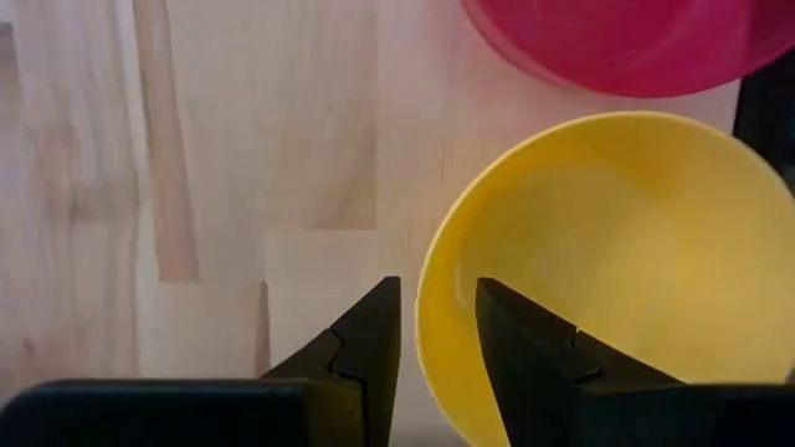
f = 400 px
Input: How big is the sideways gap from the hand to the yellow bowl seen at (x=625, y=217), and which way? Tell me briefly.
Output: For the yellow bowl: 7.9 centimeters right.
Input: Estimate how much forward motion is left before the fingertips draw even with the yellow bowl. Tell me briefly.
Output: The yellow bowl: 5.4 centimeters.
Input: In the wrist cam, what up/down offset separates the end effector's pointing axis from the yellow bowl? Tell me briefly.
Output: Target offset 0.5 centimeters up.
